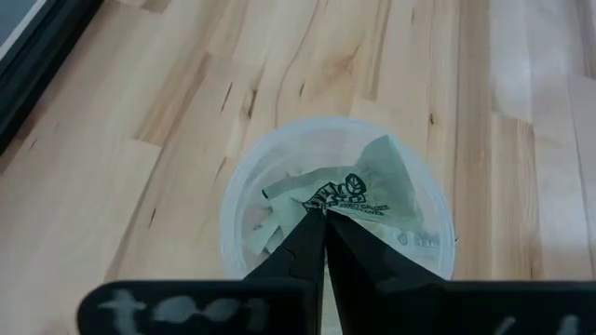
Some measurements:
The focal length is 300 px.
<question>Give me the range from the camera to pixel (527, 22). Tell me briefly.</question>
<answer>About 326 mm from the camera.</answer>
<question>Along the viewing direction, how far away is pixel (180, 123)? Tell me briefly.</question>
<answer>Approximately 223 mm.</answer>
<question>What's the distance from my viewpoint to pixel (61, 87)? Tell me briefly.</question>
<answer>Roughly 217 mm.</answer>
